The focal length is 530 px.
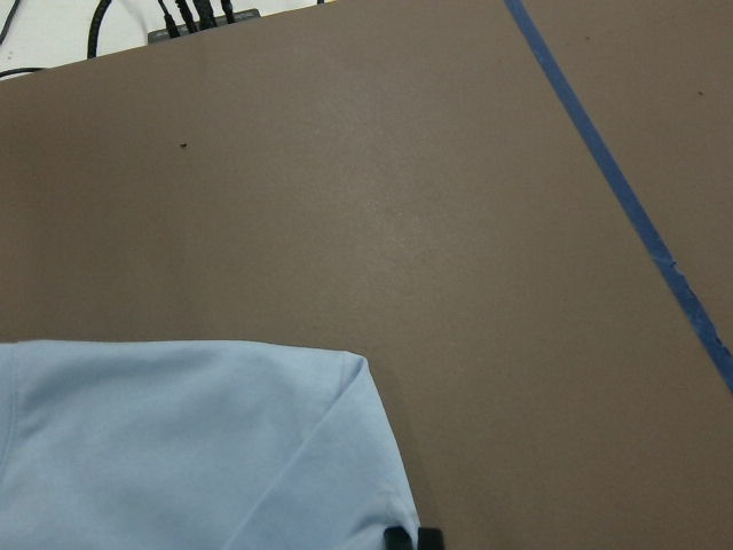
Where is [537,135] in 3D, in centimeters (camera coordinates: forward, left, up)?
(29.6, -9.5, 7.7)

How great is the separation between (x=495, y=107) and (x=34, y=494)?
295 millimetres

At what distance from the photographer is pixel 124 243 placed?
0.877 ft

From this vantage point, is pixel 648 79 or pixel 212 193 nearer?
pixel 212 193

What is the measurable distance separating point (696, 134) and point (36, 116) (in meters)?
0.371

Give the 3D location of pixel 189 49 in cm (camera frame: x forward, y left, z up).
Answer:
(31.8, 10.7, 13.4)

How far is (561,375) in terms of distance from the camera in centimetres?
24.3

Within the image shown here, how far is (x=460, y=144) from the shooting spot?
0.293 meters

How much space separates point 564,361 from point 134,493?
0.197 metres

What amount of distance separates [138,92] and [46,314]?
0.447ft

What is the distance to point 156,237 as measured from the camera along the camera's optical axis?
269 mm

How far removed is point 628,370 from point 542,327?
42 mm

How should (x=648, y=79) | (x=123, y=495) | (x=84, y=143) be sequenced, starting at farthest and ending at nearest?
1. (x=648, y=79)
2. (x=84, y=143)
3. (x=123, y=495)

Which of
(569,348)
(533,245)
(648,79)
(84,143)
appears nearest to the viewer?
(569,348)

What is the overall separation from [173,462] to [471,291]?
0.155 metres

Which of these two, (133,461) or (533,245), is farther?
(533,245)

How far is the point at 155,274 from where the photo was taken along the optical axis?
261 millimetres

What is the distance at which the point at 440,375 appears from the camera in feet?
0.796

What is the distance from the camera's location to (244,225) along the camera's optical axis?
0.272 meters

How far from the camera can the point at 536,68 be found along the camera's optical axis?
0.315 metres

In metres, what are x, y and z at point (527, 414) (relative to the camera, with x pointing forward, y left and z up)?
(0.236, -0.071, -0.063)

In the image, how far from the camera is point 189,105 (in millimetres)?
301

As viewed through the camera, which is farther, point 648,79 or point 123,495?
point 648,79
